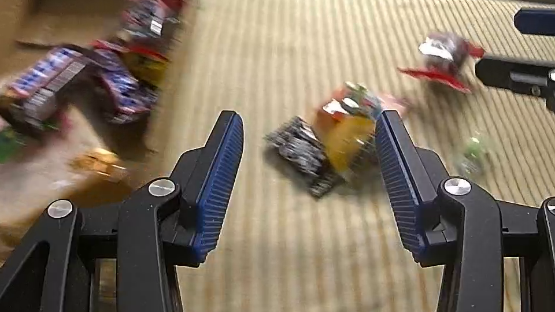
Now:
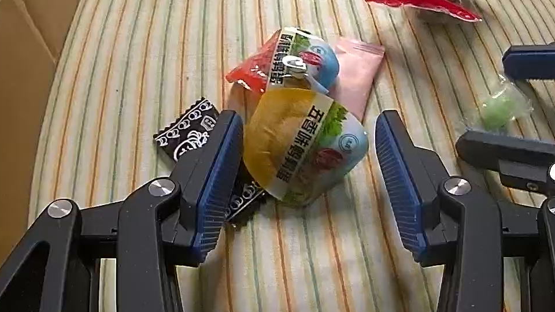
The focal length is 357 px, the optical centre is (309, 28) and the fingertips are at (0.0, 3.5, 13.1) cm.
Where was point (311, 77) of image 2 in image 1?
[368, 113]
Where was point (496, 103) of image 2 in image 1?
[474, 143]
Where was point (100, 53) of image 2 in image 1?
[217, 82]
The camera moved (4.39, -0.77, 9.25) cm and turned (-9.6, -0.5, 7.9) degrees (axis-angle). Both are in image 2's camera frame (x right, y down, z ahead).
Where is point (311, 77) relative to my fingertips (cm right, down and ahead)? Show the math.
Same point in image 1: (368, 113)
Lens distortion: small
With the camera's turn undone = (368, 113) rotated by (9.6, 0.5, -7.9) degrees = (377, 43)
Shift in x = 377 − 311 = 66 px
Pixels from centre = 377 − 309 = 68 px
Depth = (focal length × move right − pixels from centre × move ahead) ÷ shift = (357 × 4.39 − 68 × 9.25) ÷ 66 = (1567.23 − 629) ÷ 66 = 938.23 ÷ 66 = 14.2 cm
Right of the camera = (x − centre x) × depth ÷ focal length = (311 − 309) × 14.2 ÷ 357 = 0.1 cm
Down from the camera = (y − centre y) × depth ÷ focal length = (77 − 28) × 14.2 ÷ 357 = 1.9 cm
From the fingertips = (right, down, depth) − fingertips = (0.1, 1.9, 14.2) − (0.0, 3.5, 13.1) = (0.1, -1.6, 1.1) cm
Between the fingers? no
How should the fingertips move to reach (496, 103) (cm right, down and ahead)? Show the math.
Same point in image 1: (474, 143)
Lens distortion: too large to triangulate
Depth by eye ≈ 13.8 cm
Right of the camera ≈ 8.2 cm
Down from the camera ≈ 3.3 cm
From the fingertips = (right, down, depth) − fingertips = (8.2, 3.3, 13.8) − (0.0, 3.5, 13.1) = (8.2, -0.2, 0.7) cm
Between the fingers? no
